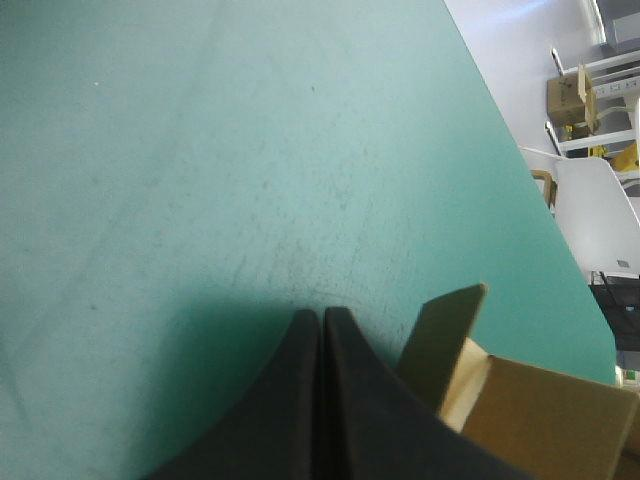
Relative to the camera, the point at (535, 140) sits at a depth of 302 cm.
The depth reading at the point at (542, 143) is 312 cm.
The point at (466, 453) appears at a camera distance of 6 cm.
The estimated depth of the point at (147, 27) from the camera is 24 cm.
